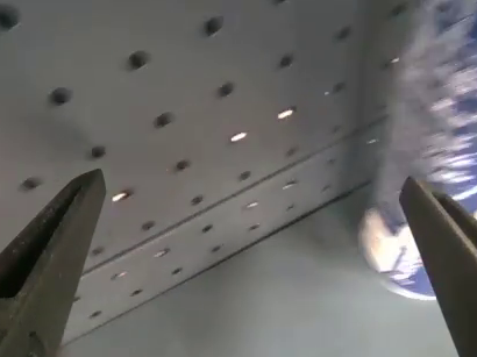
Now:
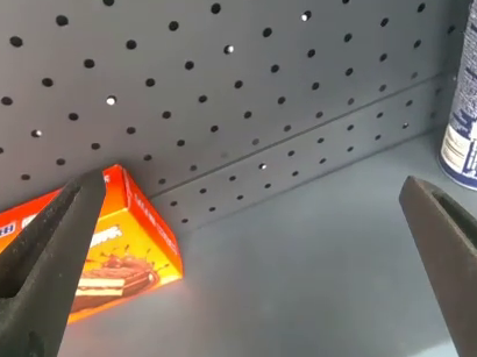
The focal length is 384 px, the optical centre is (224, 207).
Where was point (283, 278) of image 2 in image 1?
out of view
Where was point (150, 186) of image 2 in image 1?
out of view
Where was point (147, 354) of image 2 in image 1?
out of view
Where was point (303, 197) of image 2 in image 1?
[229, 278]
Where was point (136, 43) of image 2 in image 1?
out of view
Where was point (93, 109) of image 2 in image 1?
out of view
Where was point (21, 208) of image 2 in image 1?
out of view
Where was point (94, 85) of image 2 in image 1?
out of view
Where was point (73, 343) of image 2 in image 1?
out of view
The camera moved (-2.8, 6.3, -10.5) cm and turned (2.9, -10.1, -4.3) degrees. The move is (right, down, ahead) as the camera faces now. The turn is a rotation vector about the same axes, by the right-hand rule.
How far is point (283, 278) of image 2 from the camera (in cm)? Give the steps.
In image 1: out of view, so can't triangulate
Estimated depth ≈ 28.3 cm
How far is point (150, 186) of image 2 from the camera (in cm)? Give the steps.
In image 1: out of view, so can't triangulate
Estimated depth ≈ 28.2 cm
